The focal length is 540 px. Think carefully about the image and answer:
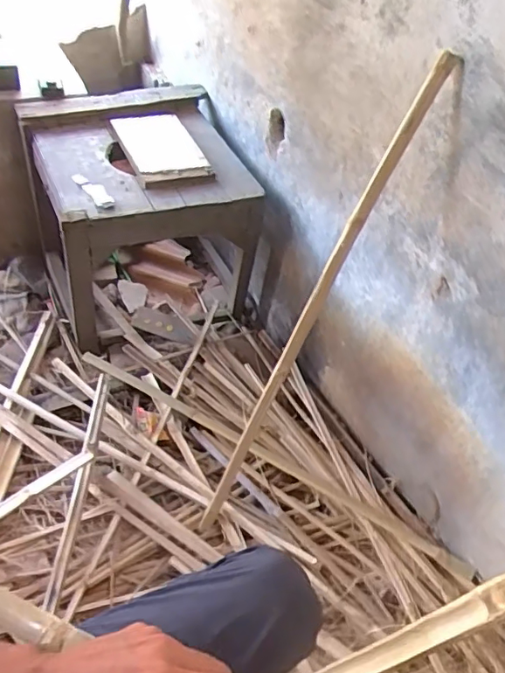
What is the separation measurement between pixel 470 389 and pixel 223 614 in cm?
50.9

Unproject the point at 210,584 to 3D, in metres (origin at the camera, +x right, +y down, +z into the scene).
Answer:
(-0.044, 0.257, 0.561)

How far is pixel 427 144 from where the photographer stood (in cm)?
78.0

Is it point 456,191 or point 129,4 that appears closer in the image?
point 456,191

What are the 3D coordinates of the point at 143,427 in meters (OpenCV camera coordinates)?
(-0.222, 0.187, 1.106)

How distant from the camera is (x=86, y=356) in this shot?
120.6 cm

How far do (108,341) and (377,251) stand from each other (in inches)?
25.52

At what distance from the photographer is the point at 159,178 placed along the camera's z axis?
1.088m

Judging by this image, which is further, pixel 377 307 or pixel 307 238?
pixel 307 238

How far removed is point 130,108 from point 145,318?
46.5 cm

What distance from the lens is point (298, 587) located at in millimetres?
572

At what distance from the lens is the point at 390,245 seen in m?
0.928

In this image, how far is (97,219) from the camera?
0.982 meters

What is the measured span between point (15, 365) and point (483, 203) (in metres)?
0.959

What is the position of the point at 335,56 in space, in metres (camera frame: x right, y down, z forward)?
(0.138, -0.469, 0.907)

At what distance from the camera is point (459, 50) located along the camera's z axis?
685 millimetres

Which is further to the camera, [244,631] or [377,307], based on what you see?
[377,307]

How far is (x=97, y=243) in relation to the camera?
1.027m

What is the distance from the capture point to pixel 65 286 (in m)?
1.375

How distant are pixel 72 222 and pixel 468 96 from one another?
67.0cm

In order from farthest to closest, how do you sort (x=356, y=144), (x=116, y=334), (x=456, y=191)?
(x=116, y=334), (x=356, y=144), (x=456, y=191)

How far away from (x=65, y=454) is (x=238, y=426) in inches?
13.35

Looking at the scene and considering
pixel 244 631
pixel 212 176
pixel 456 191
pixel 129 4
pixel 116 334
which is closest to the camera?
pixel 244 631
